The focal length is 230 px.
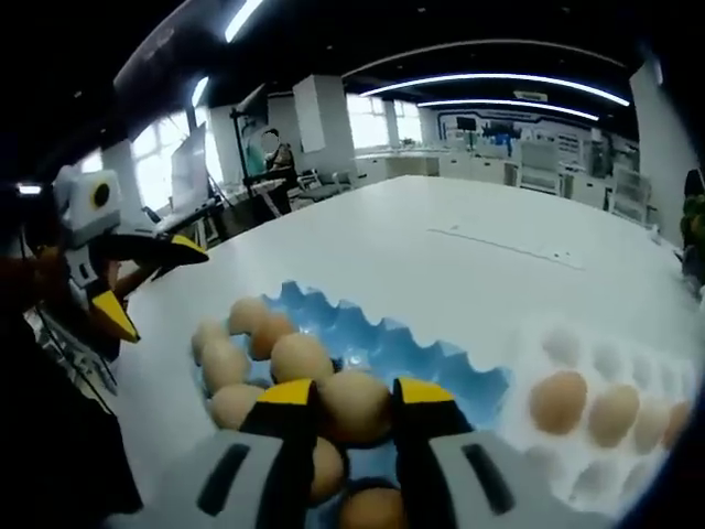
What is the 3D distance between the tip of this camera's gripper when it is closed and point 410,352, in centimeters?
4.6

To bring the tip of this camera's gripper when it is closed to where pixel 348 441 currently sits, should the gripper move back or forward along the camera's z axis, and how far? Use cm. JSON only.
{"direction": "back", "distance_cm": 4.0}

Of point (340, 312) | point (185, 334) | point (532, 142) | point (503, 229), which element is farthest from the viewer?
point (532, 142)

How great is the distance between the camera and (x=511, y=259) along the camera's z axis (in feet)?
0.940

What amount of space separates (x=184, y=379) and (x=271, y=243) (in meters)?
0.354

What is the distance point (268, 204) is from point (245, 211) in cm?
23.4

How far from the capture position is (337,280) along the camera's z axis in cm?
30.8

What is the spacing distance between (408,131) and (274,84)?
382.1 centimetres

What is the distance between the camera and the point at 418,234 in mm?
407

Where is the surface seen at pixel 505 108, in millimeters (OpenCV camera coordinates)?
(4115, -4525, 4147)

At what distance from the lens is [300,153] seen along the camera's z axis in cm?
428.9

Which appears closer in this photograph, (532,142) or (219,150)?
(532,142)

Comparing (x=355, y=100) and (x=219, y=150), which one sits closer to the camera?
(x=219, y=150)

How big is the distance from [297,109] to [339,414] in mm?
4893

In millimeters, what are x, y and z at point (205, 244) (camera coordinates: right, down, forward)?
(-1273, -241, 1651)

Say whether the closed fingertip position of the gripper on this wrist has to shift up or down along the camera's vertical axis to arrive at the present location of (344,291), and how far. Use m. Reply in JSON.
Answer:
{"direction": "up", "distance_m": 0.032}

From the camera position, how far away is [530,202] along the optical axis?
0.533m

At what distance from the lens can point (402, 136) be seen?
5.477m

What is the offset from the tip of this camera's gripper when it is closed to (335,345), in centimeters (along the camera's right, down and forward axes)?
(-2.7, 0.2, 4.8)

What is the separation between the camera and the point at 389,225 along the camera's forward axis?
462mm

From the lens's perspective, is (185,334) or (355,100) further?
(355,100)

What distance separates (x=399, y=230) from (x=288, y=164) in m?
2.542

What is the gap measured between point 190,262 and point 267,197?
199.8cm

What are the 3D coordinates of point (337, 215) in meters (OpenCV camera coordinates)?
(-0.047, -0.147, 0.582)

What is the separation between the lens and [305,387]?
0.094 metres

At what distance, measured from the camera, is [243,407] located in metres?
0.102

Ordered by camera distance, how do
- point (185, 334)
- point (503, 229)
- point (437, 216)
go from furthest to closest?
1. point (437, 216)
2. point (503, 229)
3. point (185, 334)
